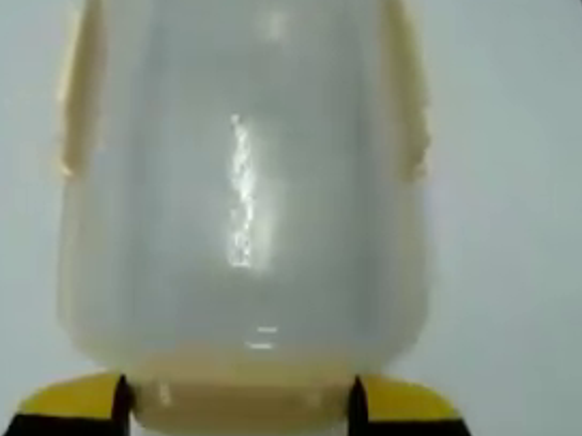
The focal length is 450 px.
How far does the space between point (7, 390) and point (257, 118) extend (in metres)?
0.177

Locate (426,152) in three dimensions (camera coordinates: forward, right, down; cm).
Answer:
(21.1, 6.7, -3.0)

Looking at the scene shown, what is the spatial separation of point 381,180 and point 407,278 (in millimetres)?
53

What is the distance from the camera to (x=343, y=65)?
0.173 meters

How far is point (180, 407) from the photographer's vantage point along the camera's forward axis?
0.372 feet

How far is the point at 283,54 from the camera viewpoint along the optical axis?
6.65 inches

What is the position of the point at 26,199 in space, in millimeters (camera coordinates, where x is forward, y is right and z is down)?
(196, -130, -6)

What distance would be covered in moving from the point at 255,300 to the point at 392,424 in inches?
3.21

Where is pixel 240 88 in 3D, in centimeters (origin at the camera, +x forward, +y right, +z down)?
(16.7, -1.9, -4.9)

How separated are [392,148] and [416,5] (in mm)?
109

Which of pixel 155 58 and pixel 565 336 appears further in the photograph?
pixel 565 336

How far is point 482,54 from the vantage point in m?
0.224

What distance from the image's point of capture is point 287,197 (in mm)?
166

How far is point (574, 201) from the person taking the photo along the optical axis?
0.212 meters

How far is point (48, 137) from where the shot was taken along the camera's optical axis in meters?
0.202

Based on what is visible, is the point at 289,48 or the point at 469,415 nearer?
the point at 289,48

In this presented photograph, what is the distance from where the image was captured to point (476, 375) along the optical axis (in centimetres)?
19.5

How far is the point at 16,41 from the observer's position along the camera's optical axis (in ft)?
0.692

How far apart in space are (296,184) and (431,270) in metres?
0.081

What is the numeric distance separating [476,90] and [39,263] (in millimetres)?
238

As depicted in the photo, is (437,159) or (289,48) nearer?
(289,48)
